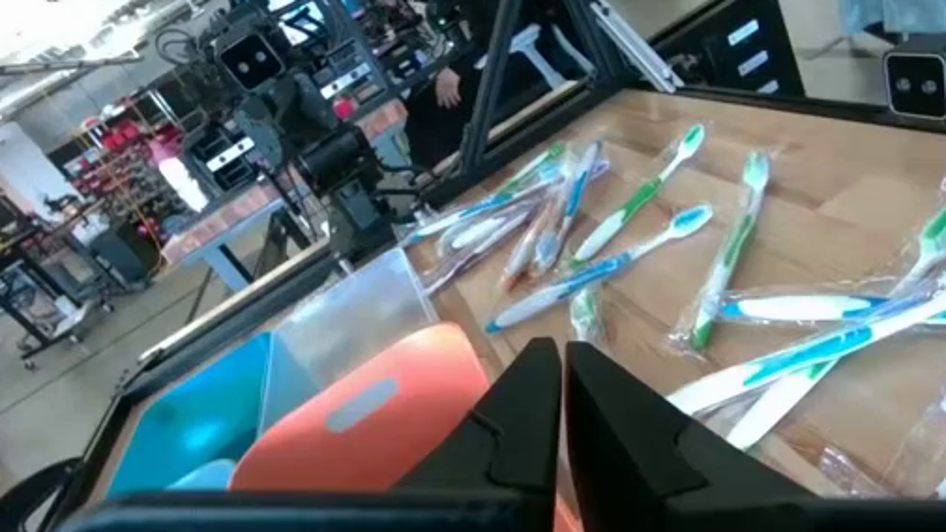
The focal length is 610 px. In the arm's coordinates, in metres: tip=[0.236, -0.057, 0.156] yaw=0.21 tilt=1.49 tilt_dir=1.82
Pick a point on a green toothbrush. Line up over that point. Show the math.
Green toothbrush: at (755, 175)
Spot straight below the gripper: below the picture
Error right in the picture ≈ 0.120 m
Error up in the picture ≈ 0.337 m
Picture right, in the arm's axes = (cos(yaw), sin(yaw)) = (cos(0.21), sin(0.21)) = (0.978, 0.208)
Picture up, in the arm's axes = (-sin(yaw), cos(yaw)) = (-0.208, 0.978)
Move = error right × picture right + error up × picture up = 0.120 × (0.978, 0.208) + 0.337 × (-0.208, 0.978) = (0.047, 0.355) m
New position = tip + move = (0.236, -0.057) + (0.047, 0.355) = (0.283, 0.298) m
Length of the move = √(0.047² + 0.355²) = 0.358 m
Lined up to begin with (within 0.02 m)? 0.358 ≥ 0.02, so no
